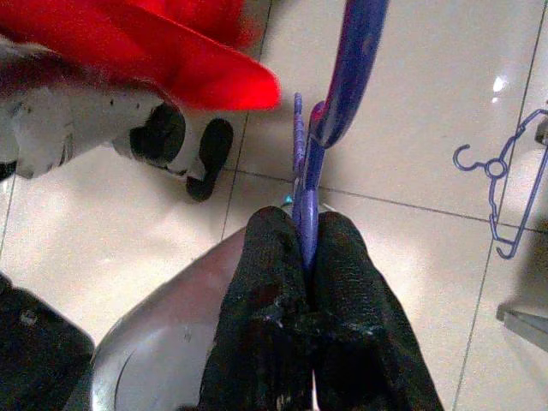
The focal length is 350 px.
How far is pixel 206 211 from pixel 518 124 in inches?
25.09

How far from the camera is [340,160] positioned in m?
0.676

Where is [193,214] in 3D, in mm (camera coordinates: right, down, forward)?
(-169, 23, 759)

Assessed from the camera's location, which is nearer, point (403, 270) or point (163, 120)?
point (163, 120)

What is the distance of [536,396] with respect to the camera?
2.069ft

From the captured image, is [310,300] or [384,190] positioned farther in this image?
[384,190]

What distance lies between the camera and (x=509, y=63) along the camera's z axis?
637mm

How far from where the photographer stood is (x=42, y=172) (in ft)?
0.892

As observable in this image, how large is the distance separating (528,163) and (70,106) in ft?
2.420

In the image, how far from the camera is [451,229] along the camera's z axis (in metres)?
0.657

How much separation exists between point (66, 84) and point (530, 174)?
0.744 metres

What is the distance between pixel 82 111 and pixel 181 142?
159 millimetres

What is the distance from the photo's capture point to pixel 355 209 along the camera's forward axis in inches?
26.60

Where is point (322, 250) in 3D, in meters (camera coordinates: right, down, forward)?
(0.011, 0.010, 0.076)

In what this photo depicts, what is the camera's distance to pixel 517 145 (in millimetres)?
639

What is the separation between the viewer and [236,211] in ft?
2.432

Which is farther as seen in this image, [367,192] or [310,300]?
[367,192]

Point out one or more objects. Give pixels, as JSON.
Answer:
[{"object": "spare hanger", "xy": [492, 188]}]
